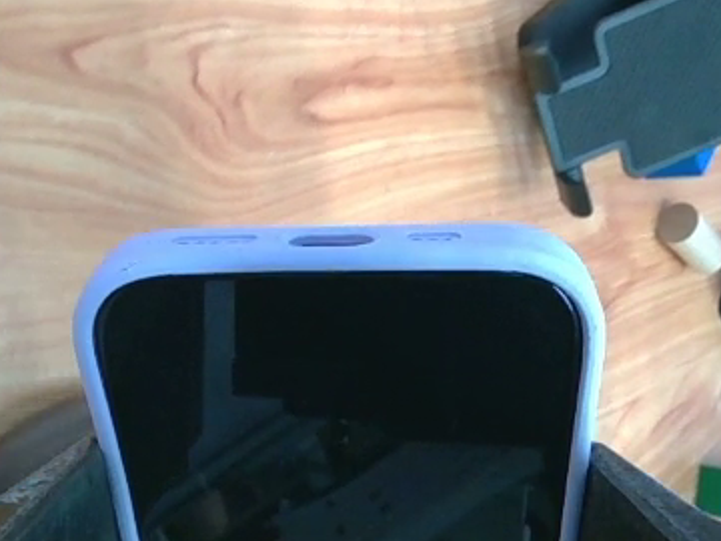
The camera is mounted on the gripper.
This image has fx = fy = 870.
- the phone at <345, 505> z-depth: 5.3in
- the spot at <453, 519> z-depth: 5.3in
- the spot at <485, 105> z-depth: 14.5in
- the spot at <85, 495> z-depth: 4.5in
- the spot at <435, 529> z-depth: 5.3in
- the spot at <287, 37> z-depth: 11.3in
